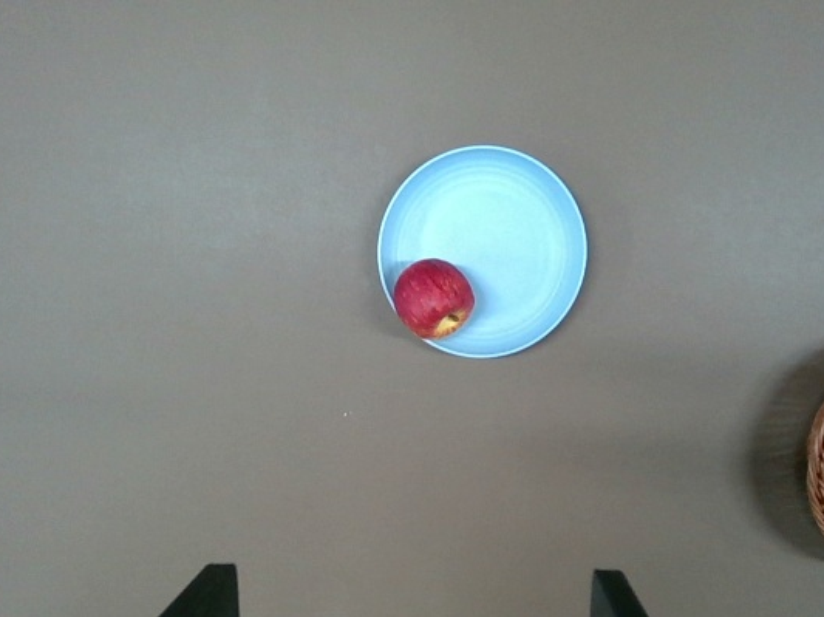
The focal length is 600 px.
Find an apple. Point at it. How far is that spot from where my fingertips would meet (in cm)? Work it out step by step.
Where the fingertips would meet: pixel (415, 604), depth ≈ 16.4 cm
Apple: pixel (433, 299), depth ≈ 53.6 cm
Forward = object depth - fingertip depth = 53.6 - 16.4 = 37.2 cm
Right of the fingertips ≈ -0.7 cm
Down from the fingertips ≈ -13.2 cm
Straight-line distance = √(forward² + right² + down²) = √(37.2² + (-0.7)² + (-13.2)²) = 39.5 cm
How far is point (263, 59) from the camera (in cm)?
57.1
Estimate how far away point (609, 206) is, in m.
0.584
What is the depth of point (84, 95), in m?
0.582
